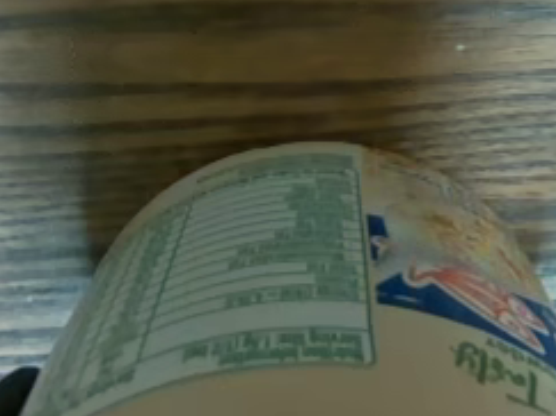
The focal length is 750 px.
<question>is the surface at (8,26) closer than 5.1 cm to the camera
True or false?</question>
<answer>False.</answer>
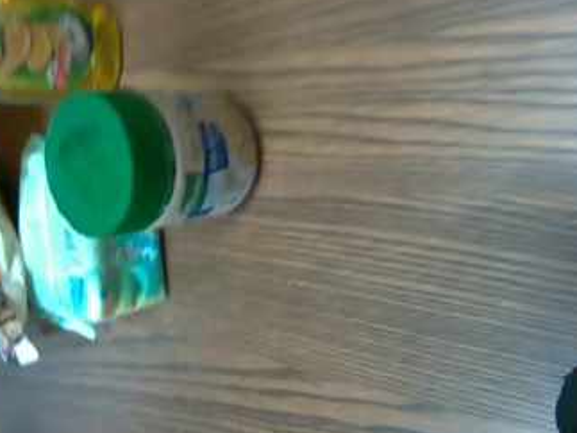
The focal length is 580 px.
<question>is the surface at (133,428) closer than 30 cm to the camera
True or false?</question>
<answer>False.</answer>
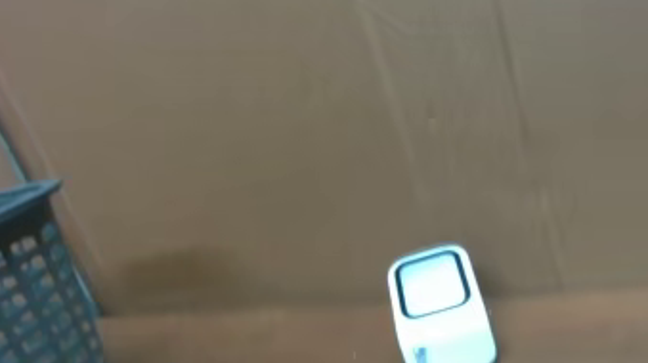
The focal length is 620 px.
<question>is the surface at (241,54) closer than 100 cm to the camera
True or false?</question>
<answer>True.</answer>
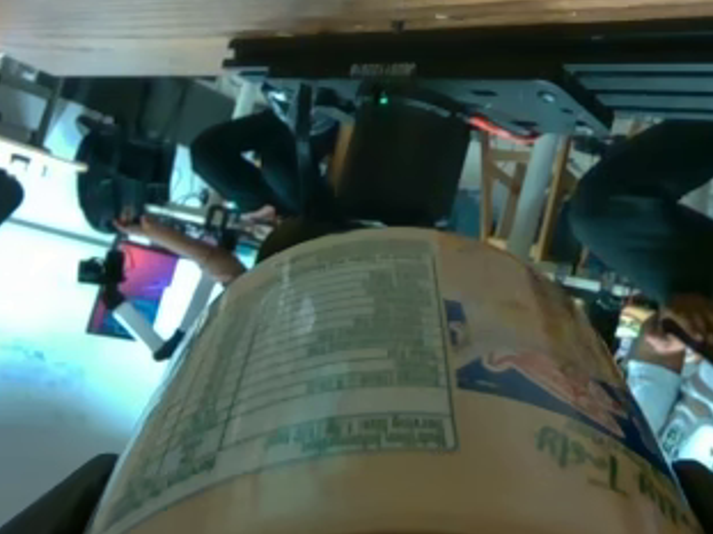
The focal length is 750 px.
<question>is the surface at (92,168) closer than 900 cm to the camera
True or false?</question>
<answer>True.</answer>
